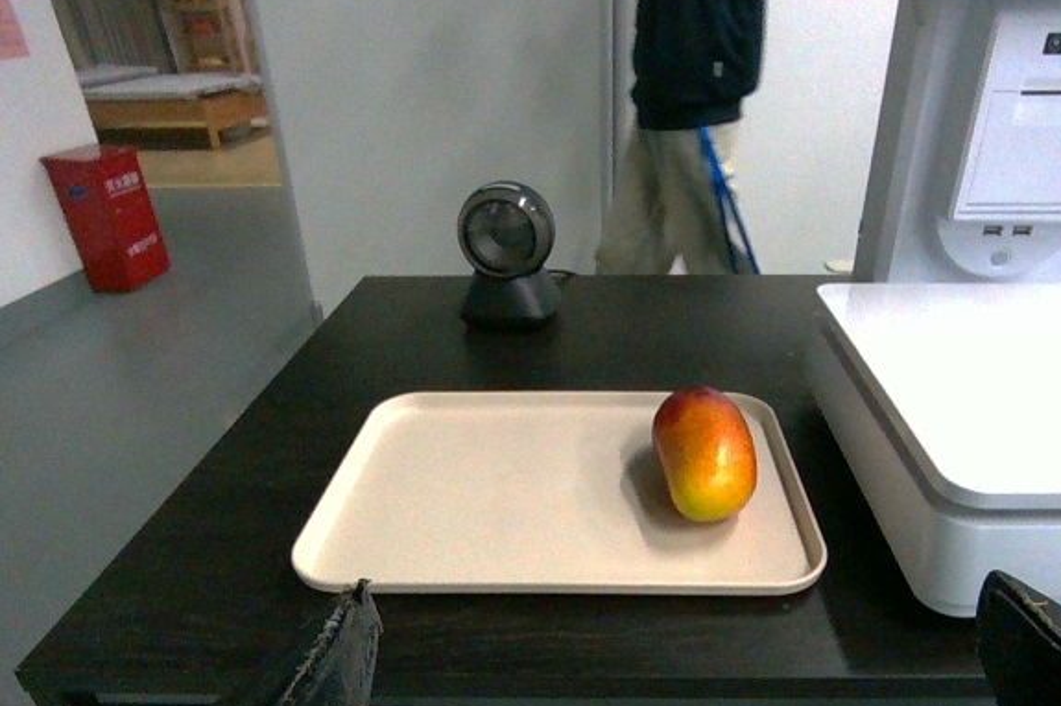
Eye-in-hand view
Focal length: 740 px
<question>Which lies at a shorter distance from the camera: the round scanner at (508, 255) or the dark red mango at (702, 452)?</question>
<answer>The dark red mango</answer>
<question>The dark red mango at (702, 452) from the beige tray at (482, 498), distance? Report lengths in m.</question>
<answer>0.148 m</answer>
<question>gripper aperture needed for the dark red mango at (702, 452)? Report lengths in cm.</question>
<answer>5.8 cm</answer>
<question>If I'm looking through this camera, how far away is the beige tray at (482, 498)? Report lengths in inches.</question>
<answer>19.1 in</answer>
